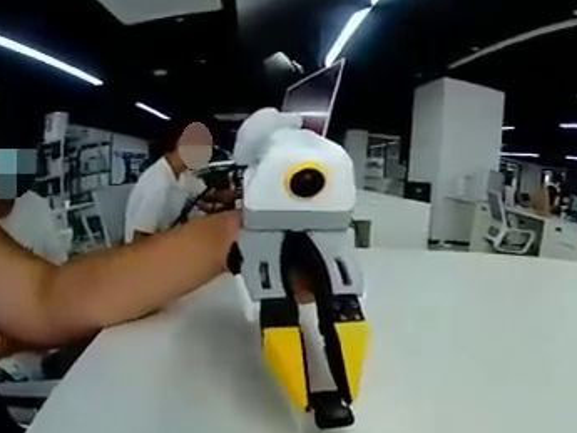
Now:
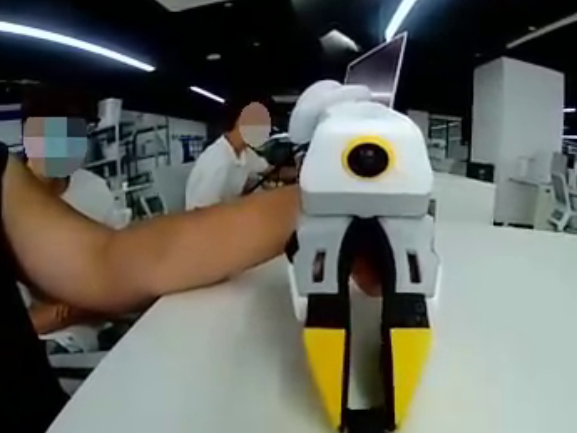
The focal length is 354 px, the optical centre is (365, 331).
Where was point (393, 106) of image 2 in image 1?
[327, 131]
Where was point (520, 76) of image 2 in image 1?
[461, 95]
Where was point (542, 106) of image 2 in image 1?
[481, 124]
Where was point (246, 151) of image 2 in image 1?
[185, 173]
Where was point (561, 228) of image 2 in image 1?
[496, 244]
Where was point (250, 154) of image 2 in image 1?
[188, 176]
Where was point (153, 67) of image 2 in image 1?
[100, 81]
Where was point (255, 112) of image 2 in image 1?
[196, 133]
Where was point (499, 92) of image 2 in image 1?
[439, 112]
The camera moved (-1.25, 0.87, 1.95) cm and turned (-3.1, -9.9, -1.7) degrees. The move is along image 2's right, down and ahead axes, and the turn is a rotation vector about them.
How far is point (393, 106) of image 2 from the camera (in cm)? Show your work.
In image 1: (327, 131)
Lens distortion: too large to triangulate
Depth ≈ 62.9 cm
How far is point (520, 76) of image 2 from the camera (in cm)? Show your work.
In image 1: (461, 95)
Lens distortion: too large to triangulate
Depth ≈ 344.5 cm
